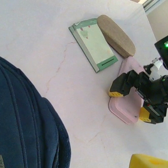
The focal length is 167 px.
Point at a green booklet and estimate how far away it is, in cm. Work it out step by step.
Pixel: (93, 44)
Endpoints: (81, 21), (107, 66)
Size in pixels = √((107 − 81)² + (66 − 21)²) = 52 px
True size ≈ 14.2 cm
Distance = focal length × true size / size in pixels = 167 × 14.2 / 52 = 45.6 cm
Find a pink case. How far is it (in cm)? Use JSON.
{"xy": [125, 105], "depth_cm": 42.8}
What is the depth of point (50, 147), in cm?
25.0
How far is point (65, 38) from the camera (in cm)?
42.9
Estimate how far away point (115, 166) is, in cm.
38.8
